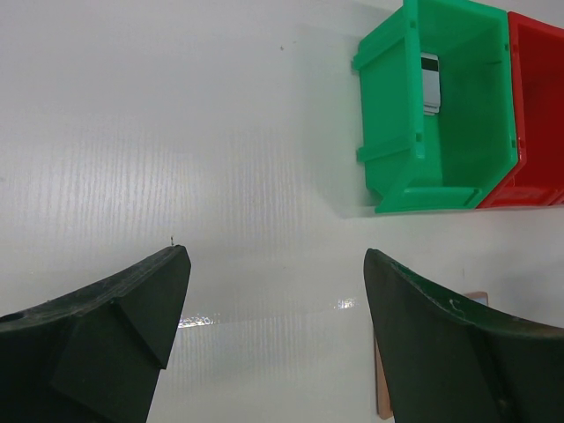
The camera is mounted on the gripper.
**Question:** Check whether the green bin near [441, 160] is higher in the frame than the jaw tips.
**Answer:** Yes.

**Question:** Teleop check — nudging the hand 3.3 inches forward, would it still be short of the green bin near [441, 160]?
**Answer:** Yes.

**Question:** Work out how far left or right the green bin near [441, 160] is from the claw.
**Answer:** Right: 17.0 centimeters.

